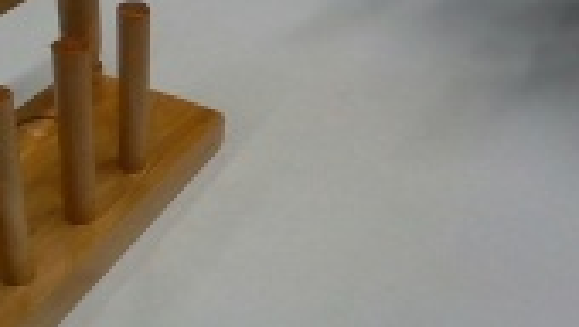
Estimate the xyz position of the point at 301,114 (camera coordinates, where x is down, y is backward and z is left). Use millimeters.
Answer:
(-20, -305, -4)

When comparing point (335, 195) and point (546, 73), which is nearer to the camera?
point (335, 195)

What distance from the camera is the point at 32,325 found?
0.626 ft

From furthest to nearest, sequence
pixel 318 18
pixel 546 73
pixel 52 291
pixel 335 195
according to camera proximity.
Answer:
pixel 318 18 → pixel 546 73 → pixel 335 195 → pixel 52 291

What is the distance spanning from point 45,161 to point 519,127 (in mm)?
187

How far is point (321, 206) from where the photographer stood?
0.259 meters

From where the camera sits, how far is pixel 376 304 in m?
0.226

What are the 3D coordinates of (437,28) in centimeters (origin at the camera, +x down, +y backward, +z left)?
(-6.7, -37.7, -7.1)

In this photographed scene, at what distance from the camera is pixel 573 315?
23.3cm

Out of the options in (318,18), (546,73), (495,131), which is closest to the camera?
(495,131)

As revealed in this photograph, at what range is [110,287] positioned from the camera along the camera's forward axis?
218 millimetres

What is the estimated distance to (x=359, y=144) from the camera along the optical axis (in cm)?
29.2

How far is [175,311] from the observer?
0.213 metres

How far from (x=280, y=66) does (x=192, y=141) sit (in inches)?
3.57

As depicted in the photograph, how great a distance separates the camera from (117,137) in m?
0.234

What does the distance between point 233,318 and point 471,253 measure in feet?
0.272

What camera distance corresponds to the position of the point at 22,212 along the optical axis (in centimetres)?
18.2

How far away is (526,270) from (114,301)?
0.128 meters

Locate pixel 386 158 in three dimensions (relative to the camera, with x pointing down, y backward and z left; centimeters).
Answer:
(-0.2, -28.7, -3.5)

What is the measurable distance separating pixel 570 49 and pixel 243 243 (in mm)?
214

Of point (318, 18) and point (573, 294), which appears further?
point (318, 18)

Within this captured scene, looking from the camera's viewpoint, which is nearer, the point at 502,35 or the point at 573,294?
the point at 573,294

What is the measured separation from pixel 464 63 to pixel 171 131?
0.155m
